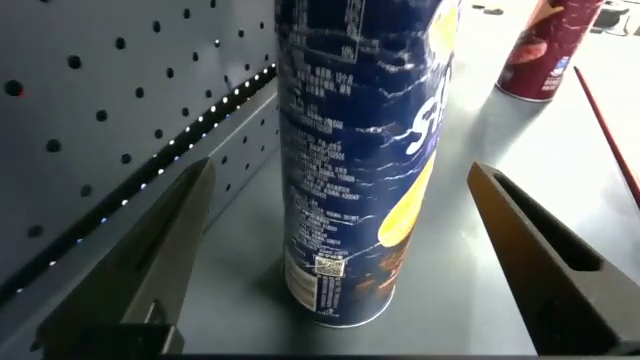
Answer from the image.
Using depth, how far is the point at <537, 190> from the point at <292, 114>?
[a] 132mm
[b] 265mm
b
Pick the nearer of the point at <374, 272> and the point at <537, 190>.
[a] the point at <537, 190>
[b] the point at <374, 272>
b
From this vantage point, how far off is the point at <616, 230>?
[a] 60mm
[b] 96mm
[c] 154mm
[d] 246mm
d
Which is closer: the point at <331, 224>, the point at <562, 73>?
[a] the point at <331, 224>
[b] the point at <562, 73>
a
